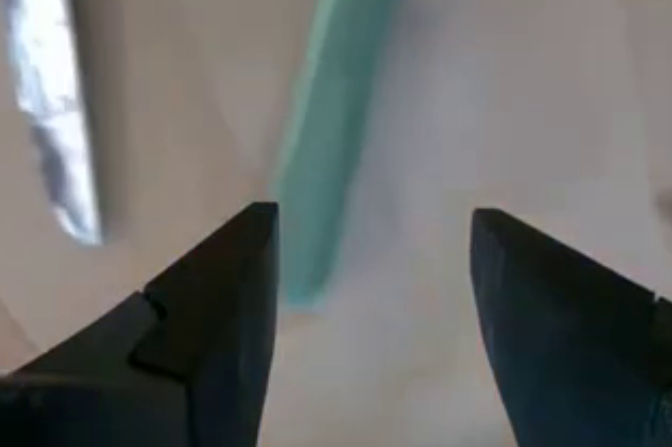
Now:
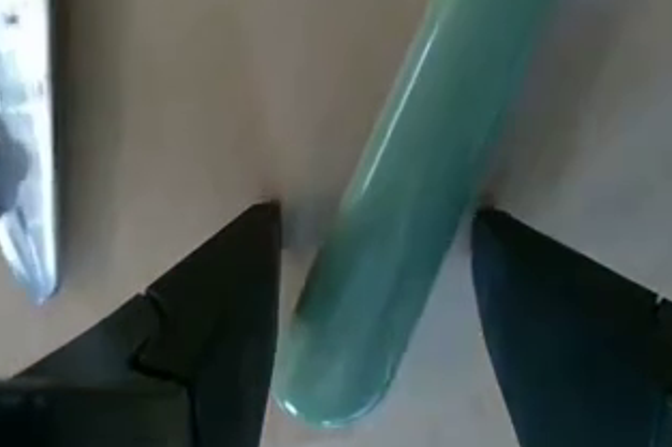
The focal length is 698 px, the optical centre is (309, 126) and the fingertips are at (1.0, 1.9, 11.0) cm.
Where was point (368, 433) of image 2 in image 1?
[332, 322]
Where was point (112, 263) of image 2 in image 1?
[138, 222]
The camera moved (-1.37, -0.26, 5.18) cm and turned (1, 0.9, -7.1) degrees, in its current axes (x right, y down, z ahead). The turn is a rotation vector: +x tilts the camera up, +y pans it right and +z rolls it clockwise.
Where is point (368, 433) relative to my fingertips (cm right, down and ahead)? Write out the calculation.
Same point in image 1: (332, 322)
Lens distortion: small
Corrected for the turn = (332, 322) rotated by (-1, -0.9, 7.1) degrees = (296, 336)
Parallax in y = 336 - 433 = -97 px
Pixels from centre = 336 - 126 = 210 px
Depth = (focal length * move down - pixels from centre * move ahead) / parallax = (698 * (-0.26) - 210 * 5.18) / (-97) = (-181.48 - 1087.8) / (-97) = -1269.28 / (-97) = 13.1 cm
Right of the camera = (x - centre x) * depth / focal length = (368 - 309) * 13.1 / 698 = 1.1 cm
Down from the camera = (y - centre y) * depth / focal length = (433 - 126) * 13.1 / 698 = 5.8 cm
Offset = (right, down, depth) - fingertips = (1.1, 5.8, 13.1) - (1.0, 1.9, 11.0) = (0.1, 3.9, 2.1) cm
Would closing now pinch that exact spot? no
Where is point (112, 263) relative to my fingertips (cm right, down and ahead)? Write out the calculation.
Same point in image 1: (138, 222)
Lens distortion: small
Corrected for the turn = (138, 222) rotated by (-1, -0.9, 7.1) degrees = (115, 212)
Parallax in y = 212 - 263 = -51 px
Pixels from centre = 212 - 126 = 86 px
Depth = (focal length * move down - pixels from centre * move ahead) / parallax = (698 * (-0.26) - 86 * 5.18) / (-51) = (-181.48 - 445.48) / (-51) = -626.96 / (-51) = 12.3 cm
Right of the camera = (x - centre x) * depth / focal length = (112 - 309) * 12.3 / 698 = -3.5 cm
Down from the camera = (y - centre y) * depth / focal length = (263 - 126) * 12.3 / 698 = 2.4 cm
Offset = (right, down, depth) - fingertips = (-3.5, 2.4, 12.3) - (1.0, 1.9, 11.0) = (-4.5, 0.5, 1.3) cm
Would closing now pinch that exact spot? maybe
